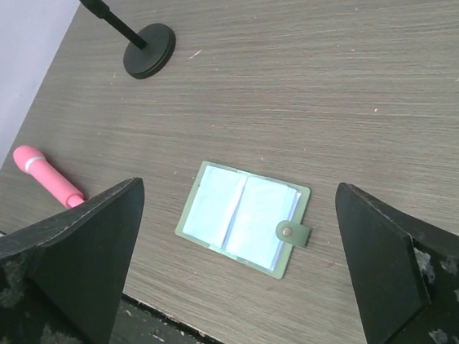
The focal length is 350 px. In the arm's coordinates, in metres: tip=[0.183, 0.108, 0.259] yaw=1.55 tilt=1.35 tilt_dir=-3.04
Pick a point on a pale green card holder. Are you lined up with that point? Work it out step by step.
Pale green card holder: pixel (290, 231)
Spot straight below the gripper: (361, 262)
Gap right in the image ≈ -0.068 m
Gap up in the image ≈ 0.035 m
Image right, in the arm's axes = (cos(yaw), sin(yaw)) = (cos(1.55), sin(1.55)) = (0.021, 1.000)
Image up, in the arm's axes = (-sin(yaw), cos(yaw)) = (-1.000, 0.021)
Move = gap right × image right + gap up × image up = -0.068 × (0.021, 1.000) + 0.035 × (-1.000, 0.021) = (-0.036, -0.067) m
Goal = tip + move = (0.183, 0.108) + (-0.036, -0.067) = (0.147, 0.041) m
Distance to move = √((-0.036)² + (-0.067)²) = 0.076 m
Lined up (within 0.02 m)? 0.076 ≥ 0.02, so no
